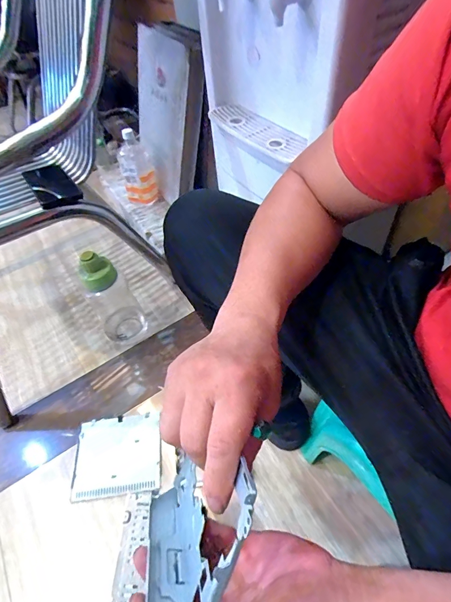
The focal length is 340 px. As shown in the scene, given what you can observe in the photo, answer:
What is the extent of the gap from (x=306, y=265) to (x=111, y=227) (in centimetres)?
51.7

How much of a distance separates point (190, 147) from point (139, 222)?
10.67 inches

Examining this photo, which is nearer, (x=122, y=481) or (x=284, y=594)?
(x=284, y=594)

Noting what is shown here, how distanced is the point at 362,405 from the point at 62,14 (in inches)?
47.76

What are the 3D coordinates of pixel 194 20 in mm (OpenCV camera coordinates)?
(-100, -892, 1087)

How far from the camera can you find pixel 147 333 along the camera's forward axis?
2.932 feet

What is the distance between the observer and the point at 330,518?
0.612 m

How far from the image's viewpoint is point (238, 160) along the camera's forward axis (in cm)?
60.0

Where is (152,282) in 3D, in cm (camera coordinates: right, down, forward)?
(-21.7, -5.7, 102.0)

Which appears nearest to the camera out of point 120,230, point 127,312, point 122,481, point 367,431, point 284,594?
point 284,594

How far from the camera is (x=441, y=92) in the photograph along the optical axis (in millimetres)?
209

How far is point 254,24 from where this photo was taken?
1.647 ft

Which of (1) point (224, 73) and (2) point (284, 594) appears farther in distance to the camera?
(1) point (224, 73)

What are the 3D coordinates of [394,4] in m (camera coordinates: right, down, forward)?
(0.187, -0.327, 0.378)

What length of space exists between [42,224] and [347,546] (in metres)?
0.777

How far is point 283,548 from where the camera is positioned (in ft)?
0.825

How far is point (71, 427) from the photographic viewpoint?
764 millimetres

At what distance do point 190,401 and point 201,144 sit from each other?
94.7 centimetres

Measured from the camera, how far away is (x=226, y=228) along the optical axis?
0.500 meters

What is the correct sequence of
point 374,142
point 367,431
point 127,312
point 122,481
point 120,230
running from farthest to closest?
point 127,312 > point 120,230 > point 122,481 > point 367,431 > point 374,142

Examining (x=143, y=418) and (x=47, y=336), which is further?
(x=47, y=336)

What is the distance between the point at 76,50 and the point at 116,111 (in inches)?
31.16

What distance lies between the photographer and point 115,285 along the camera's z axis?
735 millimetres
